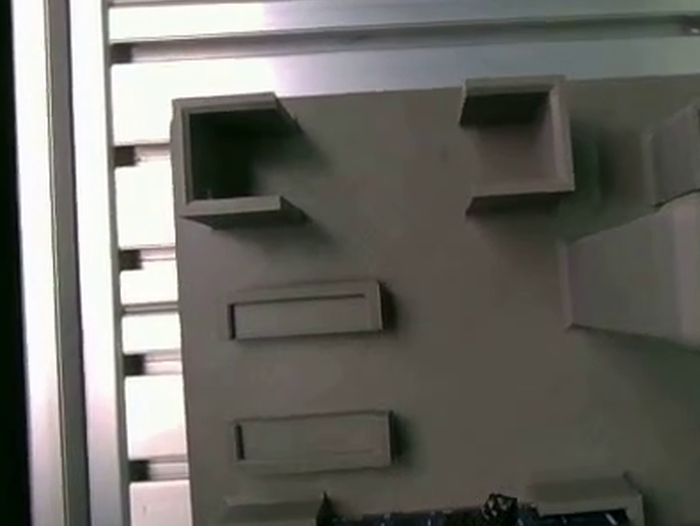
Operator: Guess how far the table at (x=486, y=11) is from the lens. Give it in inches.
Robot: 10.5 inches
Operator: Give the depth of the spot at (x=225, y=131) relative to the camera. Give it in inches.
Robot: 10.0 inches
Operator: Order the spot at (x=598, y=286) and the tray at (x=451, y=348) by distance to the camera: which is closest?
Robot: the spot at (x=598, y=286)
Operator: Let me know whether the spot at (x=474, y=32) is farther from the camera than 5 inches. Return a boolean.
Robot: true
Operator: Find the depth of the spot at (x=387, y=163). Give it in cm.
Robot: 26.1 centimeters
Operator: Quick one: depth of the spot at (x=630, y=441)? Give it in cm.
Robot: 25.0 centimeters
